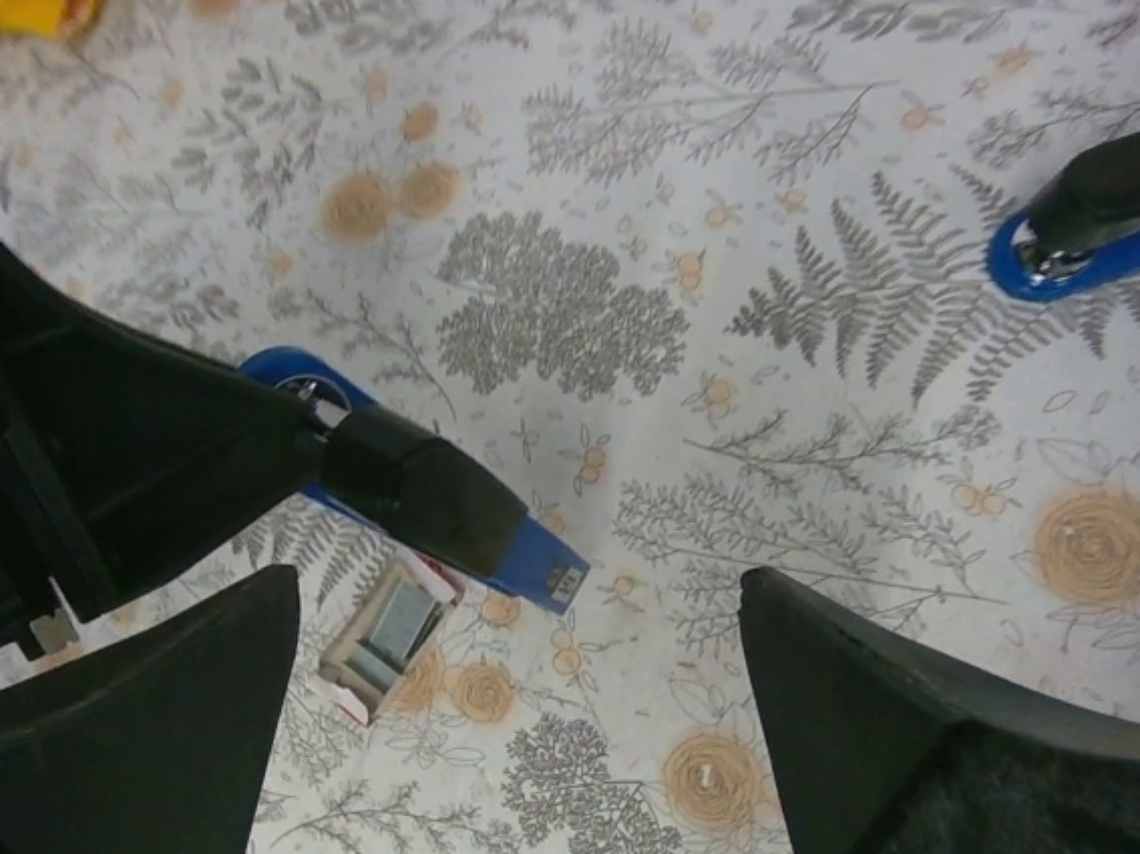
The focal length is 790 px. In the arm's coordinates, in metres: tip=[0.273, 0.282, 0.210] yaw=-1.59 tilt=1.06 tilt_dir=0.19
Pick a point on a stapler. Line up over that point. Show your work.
Stapler: at (1084, 236)
Going straight down, the gripper lands at: (682, 601)
Offset right in the image: about 0.145 m
Offset up in the image: about 0.120 m
Image right, in the arm's axes = (cos(yaw), sin(yaw)) = (cos(-1.59), sin(-1.59)) = (-0.019, -1.000)
Image up, in the arm's axes = (-sin(yaw), cos(yaw)) = (1.000, -0.019)
Move = offset right * image right + offset up * image up = 0.145 * (-0.019, -1.000) + 0.120 * (1.000, -0.019) = (0.117, -0.147) m
New position = tip + move = (0.273, 0.282) + (0.117, -0.147) = (0.390, 0.135) m
Distance to move = sqrt(0.117^2 + (-0.147)^2) = 0.188 m
Lined up before moving (within 0.02 m)? 0.188 >= 0.02, so no
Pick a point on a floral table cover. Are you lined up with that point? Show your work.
Floral table cover: at (646, 246)
Going straight down, the gripper lands at: (682, 601)
Offset right in the image: about -0.011 m
Offset up in the image: about 0.161 m
Image right, in the arm's axes = (cos(yaw), sin(yaw)) = (cos(-1.59), sin(-1.59)) = (-0.019, -1.000)
Image up, in the arm's axes = (-sin(yaw), cos(yaw)) = (1.000, -0.019)
Move = offset right * image right + offset up * image up = -0.011 * (-0.019, -1.000) + 0.161 * (1.000, -0.019) = (0.161, 0.008) m
New position = tip + move = (0.273, 0.282) + (0.161, 0.008) = (0.434, 0.290) m
Distance to move = sqrt(0.161^2 + 0.008^2) = 0.161 m
Lined up (within 0.02 m)? 0.161 >= 0.02, so no
